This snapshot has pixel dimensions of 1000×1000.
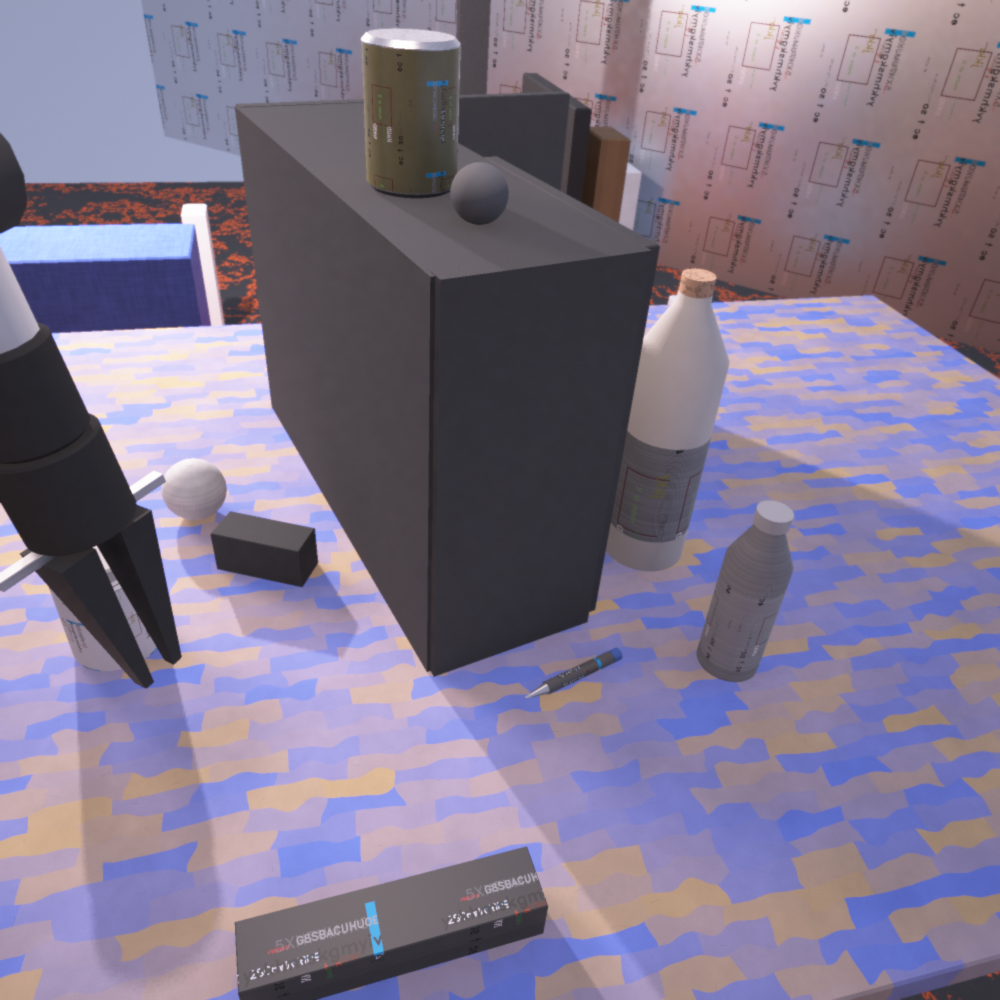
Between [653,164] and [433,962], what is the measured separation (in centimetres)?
388.9

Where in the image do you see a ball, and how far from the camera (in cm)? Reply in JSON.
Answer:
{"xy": [194, 489], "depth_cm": 85.2}

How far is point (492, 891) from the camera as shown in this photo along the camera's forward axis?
0.541 meters

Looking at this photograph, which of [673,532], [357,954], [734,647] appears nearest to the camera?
[357,954]

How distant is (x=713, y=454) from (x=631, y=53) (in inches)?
128.20

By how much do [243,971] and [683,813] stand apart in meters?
0.336

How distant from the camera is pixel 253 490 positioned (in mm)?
944

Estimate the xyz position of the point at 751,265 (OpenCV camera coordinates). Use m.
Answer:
(1.184, -1.104, 3.830)

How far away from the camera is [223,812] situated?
2.022 ft

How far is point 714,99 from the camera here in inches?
140.44

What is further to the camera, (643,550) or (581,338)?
(643,550)

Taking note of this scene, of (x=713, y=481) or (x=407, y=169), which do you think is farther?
(x=713, y=481)

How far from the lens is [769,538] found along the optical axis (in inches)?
26.40

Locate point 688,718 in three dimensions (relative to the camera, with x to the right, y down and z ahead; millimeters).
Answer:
(166, 192, 715)

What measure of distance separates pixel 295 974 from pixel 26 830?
0.819ft

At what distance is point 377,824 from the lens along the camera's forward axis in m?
0.616

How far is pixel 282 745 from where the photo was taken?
2.189ft

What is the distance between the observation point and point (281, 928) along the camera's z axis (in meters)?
0.513
